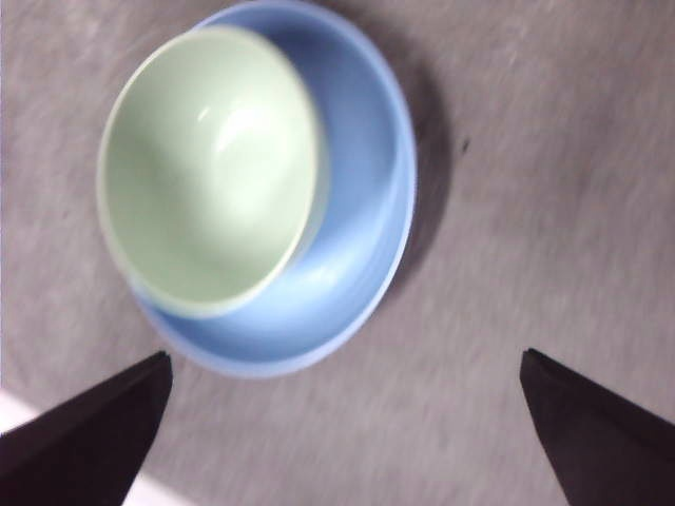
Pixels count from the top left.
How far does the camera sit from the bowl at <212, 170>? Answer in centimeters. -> 29.8 centimeters
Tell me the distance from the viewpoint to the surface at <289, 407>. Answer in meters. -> 0.286 meters
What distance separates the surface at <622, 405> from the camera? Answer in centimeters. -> 9.1 centimeters
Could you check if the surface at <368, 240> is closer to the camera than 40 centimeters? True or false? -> True
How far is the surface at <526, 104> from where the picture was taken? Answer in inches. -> 9.0 inches
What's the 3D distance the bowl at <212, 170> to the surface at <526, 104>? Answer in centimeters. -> 18.5 centimeters
